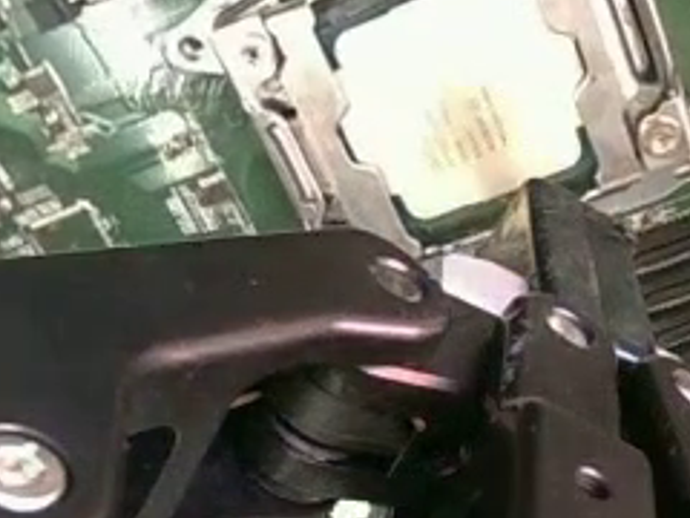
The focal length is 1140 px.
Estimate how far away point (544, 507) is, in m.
0.086
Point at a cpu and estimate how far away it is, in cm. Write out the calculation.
Location: (461, 110)
Edge pixels: (346, 139), (572, 54)
Size in pixels = sqrt((572 - 346)^2 + (139 - 54)^2) = 241 px
Actual size: about 4.9 cm
Distance from the camera = focal length * actual size / size in pixels = 1140 * 4.9 / 241 = 23.2 cm
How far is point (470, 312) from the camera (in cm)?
12.7
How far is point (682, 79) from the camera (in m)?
0.234
